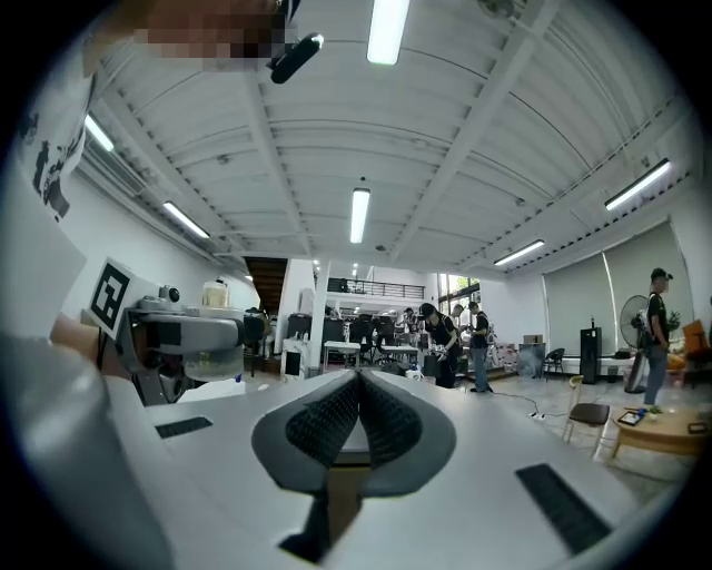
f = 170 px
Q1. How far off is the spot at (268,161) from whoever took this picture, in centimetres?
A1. 160 cm

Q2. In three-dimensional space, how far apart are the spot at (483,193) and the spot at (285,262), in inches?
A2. 191 in

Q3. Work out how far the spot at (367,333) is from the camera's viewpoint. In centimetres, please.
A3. 405 cm

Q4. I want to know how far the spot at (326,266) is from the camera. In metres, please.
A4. 4.23 m

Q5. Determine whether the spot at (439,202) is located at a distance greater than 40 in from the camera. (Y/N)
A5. Y

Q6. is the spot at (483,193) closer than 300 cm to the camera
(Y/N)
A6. Y

